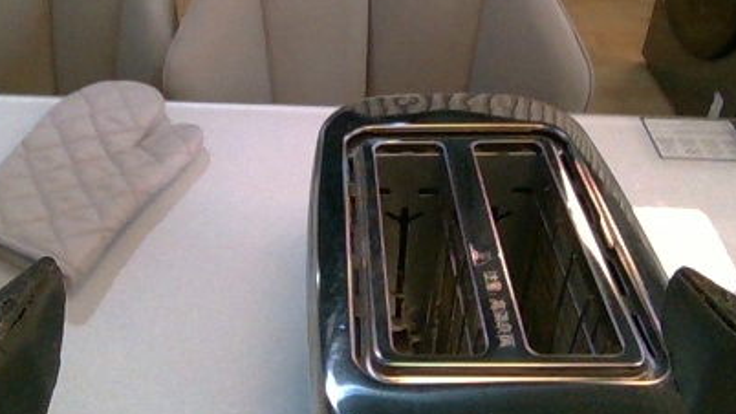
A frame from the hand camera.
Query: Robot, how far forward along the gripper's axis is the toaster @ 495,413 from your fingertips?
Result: 9.7 centimeters more.
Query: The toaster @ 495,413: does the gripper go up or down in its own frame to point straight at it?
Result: Move the gripper down.
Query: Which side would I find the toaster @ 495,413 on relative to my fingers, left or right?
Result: The answer is right.
